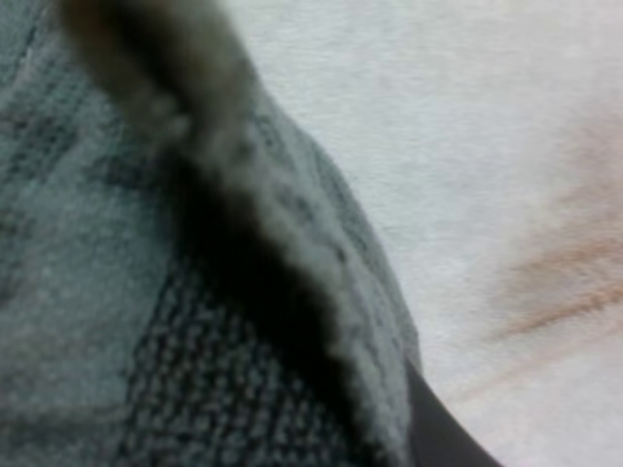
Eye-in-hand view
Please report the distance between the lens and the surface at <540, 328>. Approx. 40.3 cm.
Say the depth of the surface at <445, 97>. Approx. 35.3 cm.
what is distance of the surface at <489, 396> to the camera Approx. 37.0 cm.
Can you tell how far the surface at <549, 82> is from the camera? Approx. 41.4 cm.
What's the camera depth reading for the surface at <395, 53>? Approx. 33.0 cm.
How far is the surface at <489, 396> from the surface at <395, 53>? Approx. 21.3 cm.
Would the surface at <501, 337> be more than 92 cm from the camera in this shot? No.
